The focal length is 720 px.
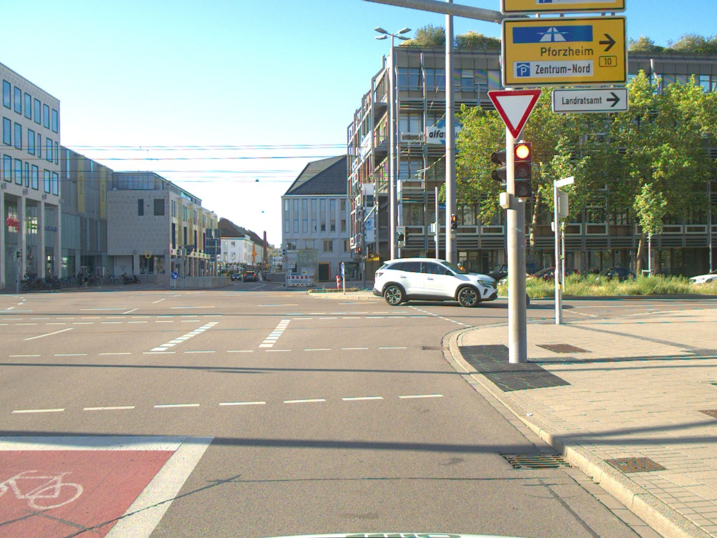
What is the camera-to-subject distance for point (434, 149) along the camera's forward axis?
65660mm

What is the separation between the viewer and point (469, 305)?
25521 mm

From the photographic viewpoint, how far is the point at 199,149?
110 ft

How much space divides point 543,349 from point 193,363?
6090 millimetres

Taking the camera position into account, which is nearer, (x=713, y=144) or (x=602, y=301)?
(x=602, y=301)

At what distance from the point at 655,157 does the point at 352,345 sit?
158 feet

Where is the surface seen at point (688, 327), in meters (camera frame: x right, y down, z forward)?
(7.45, 1.27, 16.28)

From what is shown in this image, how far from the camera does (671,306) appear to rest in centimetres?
2491

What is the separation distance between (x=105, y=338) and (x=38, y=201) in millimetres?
71790

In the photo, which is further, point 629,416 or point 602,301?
point 602,301

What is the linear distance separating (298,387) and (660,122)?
56.8 metres

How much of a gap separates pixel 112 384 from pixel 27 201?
246 ft

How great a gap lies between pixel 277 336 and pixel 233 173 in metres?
19.6

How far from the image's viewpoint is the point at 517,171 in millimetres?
55846

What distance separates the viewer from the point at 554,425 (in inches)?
271

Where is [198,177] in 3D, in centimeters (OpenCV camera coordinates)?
(-800, -438, 3633)

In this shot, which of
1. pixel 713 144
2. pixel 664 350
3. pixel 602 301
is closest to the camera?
pixel 664 350

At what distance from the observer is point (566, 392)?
28.1ft

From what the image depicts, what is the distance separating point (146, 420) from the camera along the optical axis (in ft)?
23.4

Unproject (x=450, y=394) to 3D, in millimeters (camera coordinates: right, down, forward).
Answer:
(1094, 1425, 8649)

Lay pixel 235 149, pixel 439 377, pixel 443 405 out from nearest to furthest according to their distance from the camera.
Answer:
pixel 443 405, pixel 439 377, pixel 235 149

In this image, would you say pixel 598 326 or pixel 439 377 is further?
pixel 598 326

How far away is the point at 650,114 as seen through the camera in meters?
57.7
